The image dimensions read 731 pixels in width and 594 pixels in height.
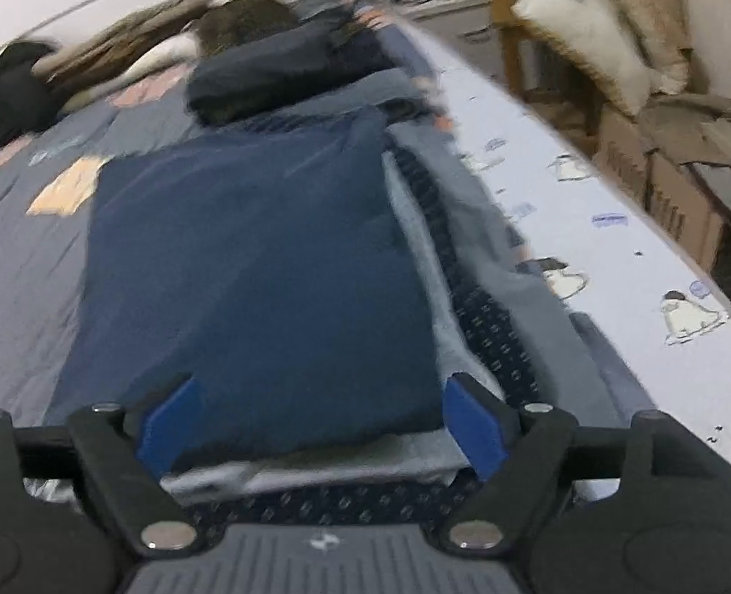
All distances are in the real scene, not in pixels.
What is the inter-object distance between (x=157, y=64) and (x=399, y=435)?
57.83 inches

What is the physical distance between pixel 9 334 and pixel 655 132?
1.02 metres

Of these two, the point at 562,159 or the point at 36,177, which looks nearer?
the point at 562,159

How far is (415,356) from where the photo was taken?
0.23 m

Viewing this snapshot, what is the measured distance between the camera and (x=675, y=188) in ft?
2.44

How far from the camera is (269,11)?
1342mm

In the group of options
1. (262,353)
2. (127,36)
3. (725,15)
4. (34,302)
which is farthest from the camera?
(127,36)

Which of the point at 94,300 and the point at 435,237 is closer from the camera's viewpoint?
the point at 94,300

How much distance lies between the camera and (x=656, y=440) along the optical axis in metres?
0.08

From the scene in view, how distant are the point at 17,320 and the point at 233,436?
47.4 cm

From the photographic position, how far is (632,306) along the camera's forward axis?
38.4 centimetres

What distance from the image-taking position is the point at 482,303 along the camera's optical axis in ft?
1.07

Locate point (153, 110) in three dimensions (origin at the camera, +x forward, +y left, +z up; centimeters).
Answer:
(105.6, 47.3, 41.8)

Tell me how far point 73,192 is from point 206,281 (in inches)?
27.41

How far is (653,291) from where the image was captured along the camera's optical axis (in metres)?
0.39

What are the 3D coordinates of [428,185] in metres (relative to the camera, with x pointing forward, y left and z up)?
(0.446, -0.055, 0.096)

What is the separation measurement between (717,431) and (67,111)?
166.4 centimetres

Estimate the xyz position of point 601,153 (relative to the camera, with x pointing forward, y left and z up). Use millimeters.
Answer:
(1025, -516, 300)

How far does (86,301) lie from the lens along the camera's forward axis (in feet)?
1.10

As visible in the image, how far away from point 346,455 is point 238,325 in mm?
89

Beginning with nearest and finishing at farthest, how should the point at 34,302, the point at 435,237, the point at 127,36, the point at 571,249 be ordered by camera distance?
the point at 435,237 → the point at 571,249 → the point at 34,302 → the point at 127,36

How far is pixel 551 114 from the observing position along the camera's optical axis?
146.3cm

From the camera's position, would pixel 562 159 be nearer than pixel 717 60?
Yes
